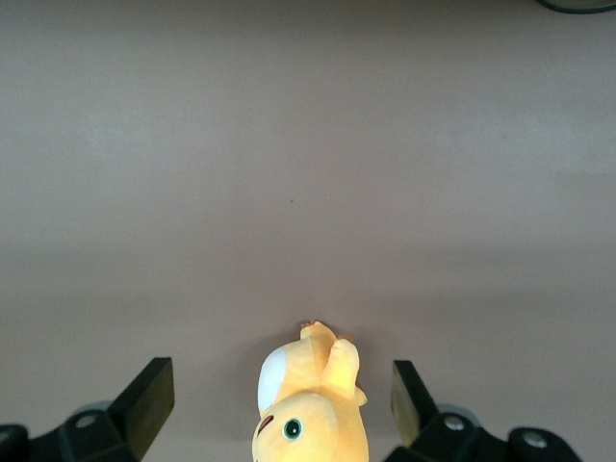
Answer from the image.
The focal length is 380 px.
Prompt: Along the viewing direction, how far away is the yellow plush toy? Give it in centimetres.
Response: Relative to the camera, the yellow plush toy sits at a depth of 41.0 centimetres.

